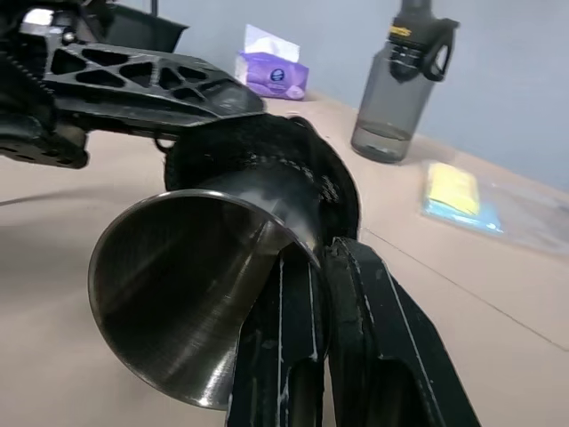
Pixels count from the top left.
### is pixel (42, 203) further away than 20 centimeters from cam
Reply YES or NO.
YES

### is pixel (378, 314) further away than 3 centimeters from cam
Reply YES or NO.
YES

### Depth estimate for pixel (136, 59), please. Report lengths in centimetres.
11.0 centimeters

### How far away from the viewer does pixel (198, 92) sit, in centimetres?
10.8 centimeters

### Estimate the camera's range to pixel (220, 114). Report lengths in centimetres.
10.7 centimeters

### How far away does pixel (359, 116) sit from the point where this was shot, in centimetres?
46.8 centimeters

